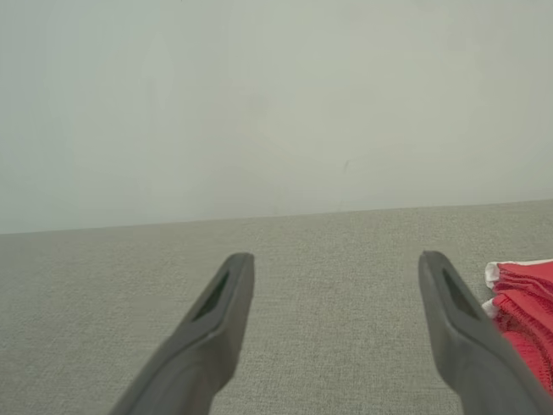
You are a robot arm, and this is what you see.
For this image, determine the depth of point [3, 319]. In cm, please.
36.6
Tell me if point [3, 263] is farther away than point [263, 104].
no
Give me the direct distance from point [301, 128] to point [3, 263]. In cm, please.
36.9
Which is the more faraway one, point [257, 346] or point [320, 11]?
point [320, 11]
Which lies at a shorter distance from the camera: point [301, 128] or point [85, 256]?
point [85, 256]
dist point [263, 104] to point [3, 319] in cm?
36.6
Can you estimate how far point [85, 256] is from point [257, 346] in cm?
25.1
